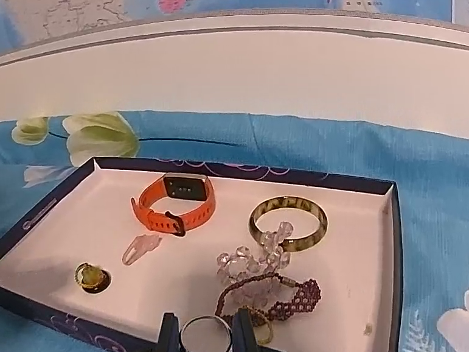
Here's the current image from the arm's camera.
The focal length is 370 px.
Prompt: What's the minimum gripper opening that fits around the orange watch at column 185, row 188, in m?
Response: Somewhere near 0.069 meters.

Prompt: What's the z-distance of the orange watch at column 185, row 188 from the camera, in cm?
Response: Roughly 33.4 centimeters from the viewpoint.

